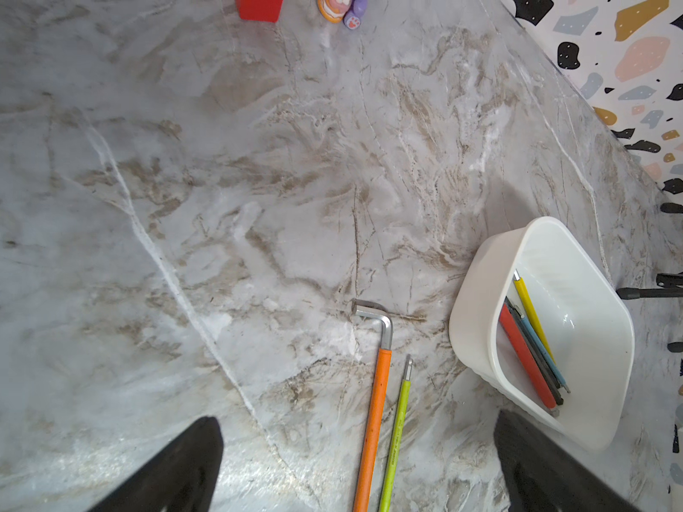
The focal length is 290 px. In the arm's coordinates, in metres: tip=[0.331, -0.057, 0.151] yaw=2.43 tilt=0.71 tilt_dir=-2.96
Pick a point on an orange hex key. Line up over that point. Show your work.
Orange hex key: at (373, 420)
Where the gripper would land: (272, 349)
Gap right in the picture ≈ 0.084 m
Gap up in the picture ≈ -0.062 m
Picture right, in the arm's axes = (cos(yaw), sin(yaw)) = (cos(2.43), sin(2.43)) = (-0.757, 0.653)
Picture up, in the arm's axes = (-sin(yaw), cos(yaw)) = (-0.653, -0.757)
Move = gap right × picture right + gap up × picture up = 0.084 × (-0.757, 0.653) + (-0.062) × (-0.653, -0.757) = (-0.023, 0.102) m
New position = tip + move = (0.331, -0.057) + (-0.023, 0.102) = (0.308, 0.045) m
Length of the move = √((-0.023)² + 0.102²) = 0.105 m
Already lined up (within 0.02 m)? 0.105 ≥ 0.02, so no
